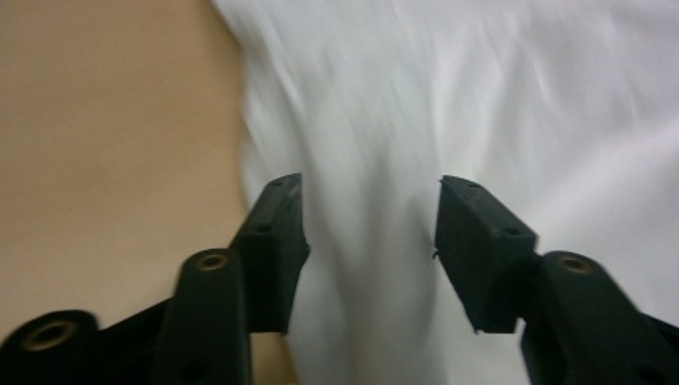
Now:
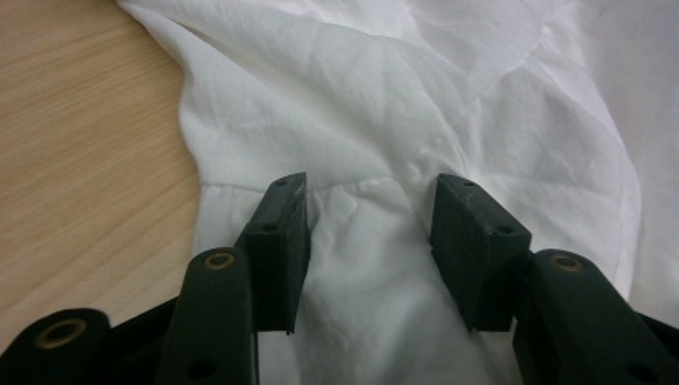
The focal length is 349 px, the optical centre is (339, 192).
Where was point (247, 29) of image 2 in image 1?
out of view
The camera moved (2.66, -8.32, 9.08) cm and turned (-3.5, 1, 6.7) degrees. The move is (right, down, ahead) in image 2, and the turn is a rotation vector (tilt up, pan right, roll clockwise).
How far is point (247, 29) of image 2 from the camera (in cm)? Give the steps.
Same point in image 1: out of view, so can't triangulate
Depth ≈ 13.5 cm
